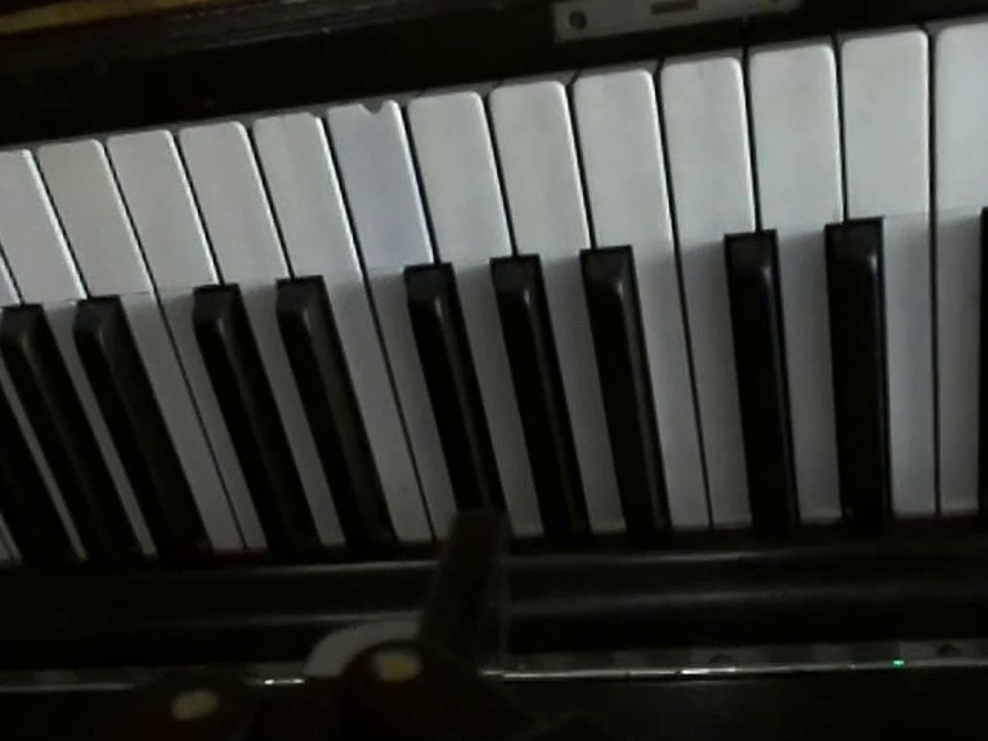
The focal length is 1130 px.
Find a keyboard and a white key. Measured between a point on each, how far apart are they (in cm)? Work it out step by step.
Keyboard: at (847, 220), depth ≈ 31.1 cm
White key: at (976, 48), depth ≈ 28.5 cm
Offset in the image plane ≈ 4.7 cm
Depth offset = 31.1 - 28.5 = 2.6 cm
Distance = sqrt(offset in the image plane^2 + depth offset^2) = sqrt(4.7^2 + 2.6^2) = 5.4 cm
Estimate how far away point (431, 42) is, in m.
0.323
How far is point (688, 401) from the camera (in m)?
0.343
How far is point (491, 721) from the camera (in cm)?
10.5
